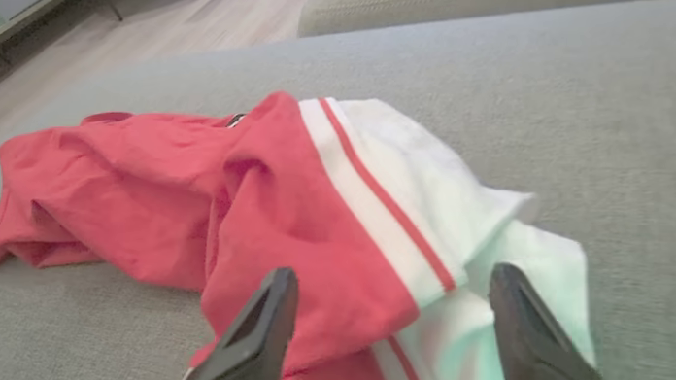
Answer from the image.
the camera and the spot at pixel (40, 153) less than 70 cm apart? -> yes
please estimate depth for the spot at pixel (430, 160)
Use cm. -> 17.9 cm
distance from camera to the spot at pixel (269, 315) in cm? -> 9.4 cm
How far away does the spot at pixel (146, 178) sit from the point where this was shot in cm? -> 26.1 cm
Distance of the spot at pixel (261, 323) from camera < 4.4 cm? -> no
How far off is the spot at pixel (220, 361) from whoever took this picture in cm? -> 8.3 cm
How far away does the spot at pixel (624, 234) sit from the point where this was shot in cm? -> 18.3 cm
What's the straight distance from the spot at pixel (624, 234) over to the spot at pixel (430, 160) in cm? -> 8.7 cm
